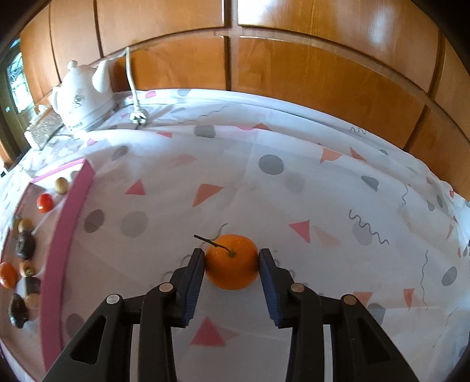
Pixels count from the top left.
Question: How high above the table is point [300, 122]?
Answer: 1.7 centimeters

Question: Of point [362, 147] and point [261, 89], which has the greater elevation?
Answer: point [261, 89]

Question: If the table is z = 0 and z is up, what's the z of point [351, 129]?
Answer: 2.3 centimeters

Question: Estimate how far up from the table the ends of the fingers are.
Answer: 1.6 centimeters

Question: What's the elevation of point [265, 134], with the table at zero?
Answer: 2.5 centimeters

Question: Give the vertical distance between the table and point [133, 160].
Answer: 0.0 centimeters

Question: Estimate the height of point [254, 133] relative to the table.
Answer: 2.5 centimeters

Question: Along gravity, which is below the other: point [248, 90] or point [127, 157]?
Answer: point [127, 157]

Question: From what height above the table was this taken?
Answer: 14.3 centimeters

